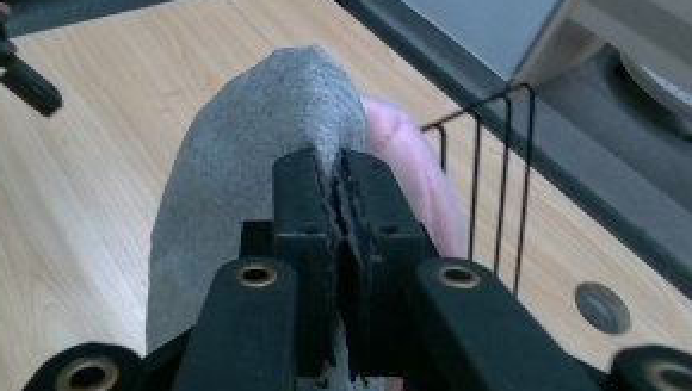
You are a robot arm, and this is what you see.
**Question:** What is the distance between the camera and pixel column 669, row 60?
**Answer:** That's 1314 millimeters.

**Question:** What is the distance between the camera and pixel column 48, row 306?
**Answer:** That's 352 millimeters.

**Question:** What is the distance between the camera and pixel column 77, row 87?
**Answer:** That's 480 millimeters.

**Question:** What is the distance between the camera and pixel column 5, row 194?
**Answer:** That's 393 millimeters.

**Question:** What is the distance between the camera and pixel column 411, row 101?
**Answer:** That's 597 millimeters.

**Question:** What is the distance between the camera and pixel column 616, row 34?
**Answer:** That's 1368 millimeters.

